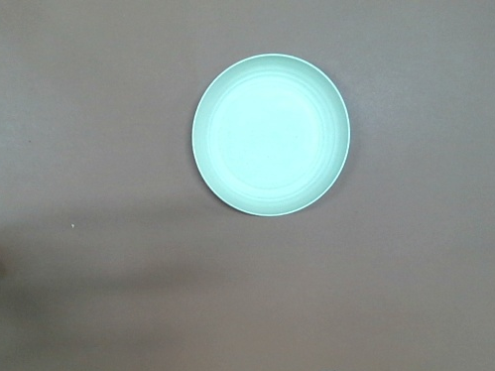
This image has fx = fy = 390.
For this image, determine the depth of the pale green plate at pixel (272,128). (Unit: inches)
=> 21.8 in
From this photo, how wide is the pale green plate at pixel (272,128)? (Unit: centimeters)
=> 22.1 cm
